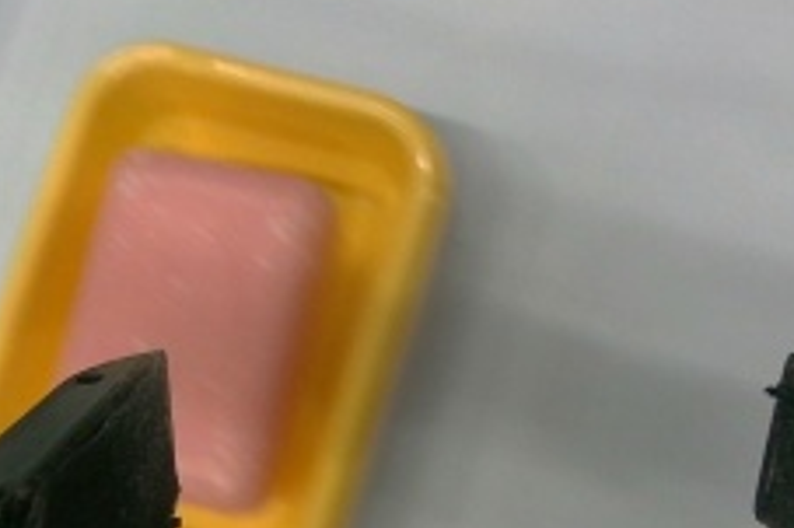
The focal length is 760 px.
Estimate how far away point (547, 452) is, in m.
0.195
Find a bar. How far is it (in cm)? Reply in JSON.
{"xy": [201, 319], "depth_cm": 16.5}
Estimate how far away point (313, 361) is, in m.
0.188
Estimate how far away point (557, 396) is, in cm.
19.6
